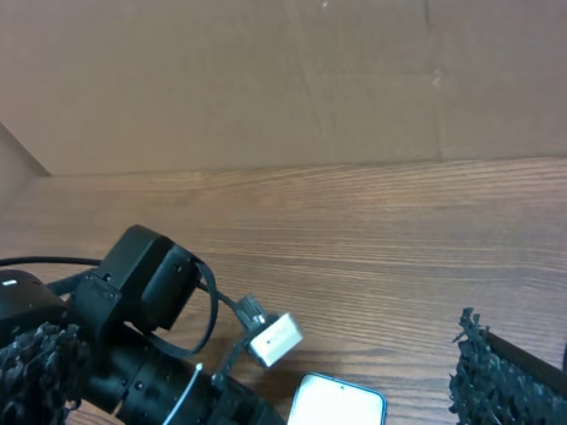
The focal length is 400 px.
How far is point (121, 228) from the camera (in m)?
0.66
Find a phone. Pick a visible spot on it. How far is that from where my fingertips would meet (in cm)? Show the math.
Where the fingertips would meet: pixel (269, 348), depth ≈ 9.5 cm
Phone: pixel (336, 402), depth ≈ 35.1 cm
Ahead = object depth − fingertip depth = 35.1 − 9.5 = 25.6 cm
Right of the fingertips ≈ 5.8 cm
Down from the fingertips ≈ 14.2 cm
Distance = √(ahead² + right² + down²) = √(25.6² + 5.8² + 14.2²) = 29.8 cm
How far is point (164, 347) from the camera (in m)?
0.30
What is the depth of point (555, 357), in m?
0.32
